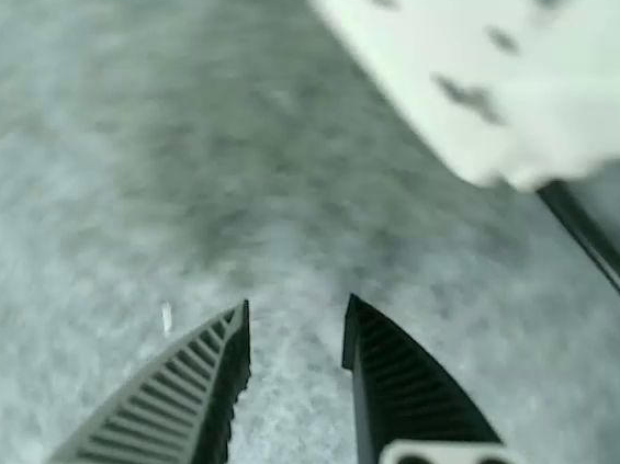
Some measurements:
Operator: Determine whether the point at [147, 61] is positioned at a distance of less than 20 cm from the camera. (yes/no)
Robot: yes
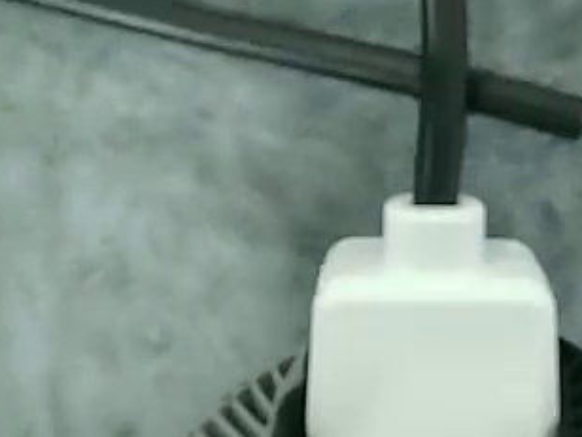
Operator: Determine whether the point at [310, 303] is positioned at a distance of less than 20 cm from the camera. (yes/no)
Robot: yes
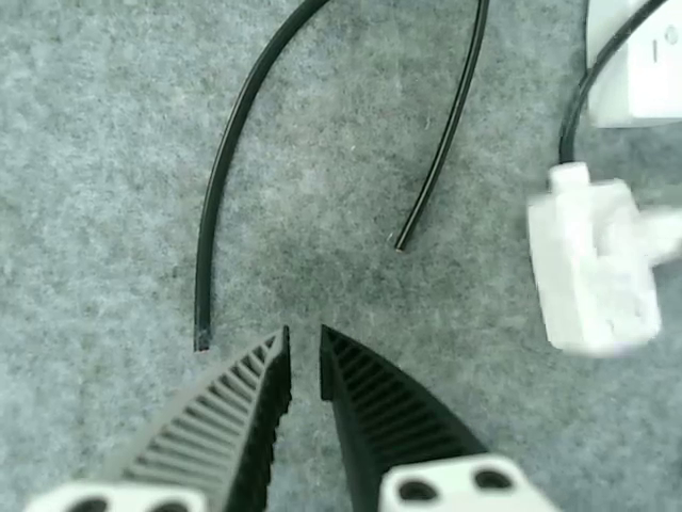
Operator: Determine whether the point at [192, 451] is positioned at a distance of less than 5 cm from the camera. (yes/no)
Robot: no
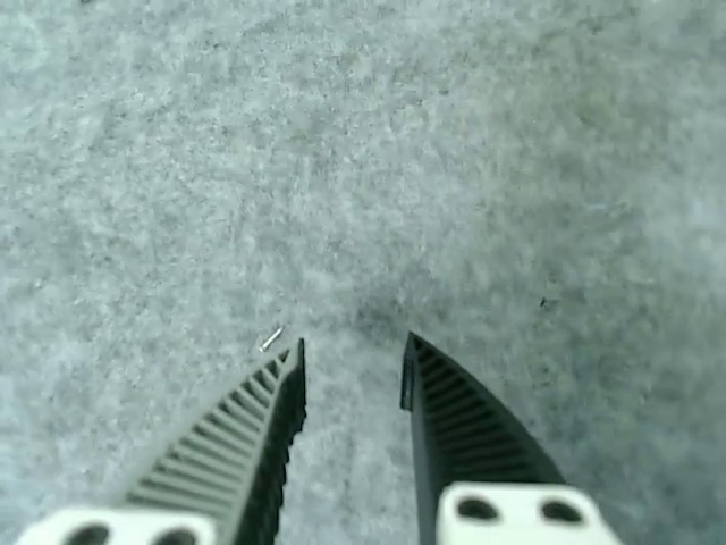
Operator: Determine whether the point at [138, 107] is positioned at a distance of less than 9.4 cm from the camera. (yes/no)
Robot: no
